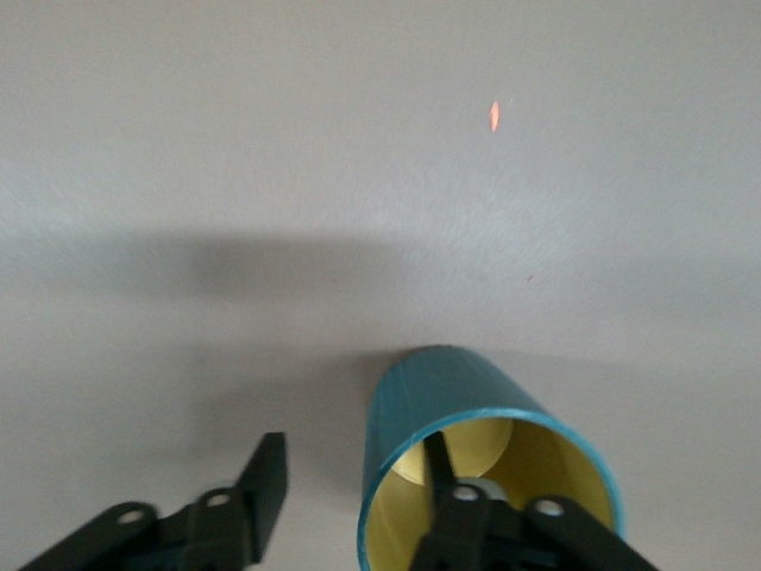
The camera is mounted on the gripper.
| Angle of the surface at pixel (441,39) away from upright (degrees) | 90 |
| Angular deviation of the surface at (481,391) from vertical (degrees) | 0 |
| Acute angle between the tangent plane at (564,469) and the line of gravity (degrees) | 0 |
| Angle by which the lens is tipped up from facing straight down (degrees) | 5 |
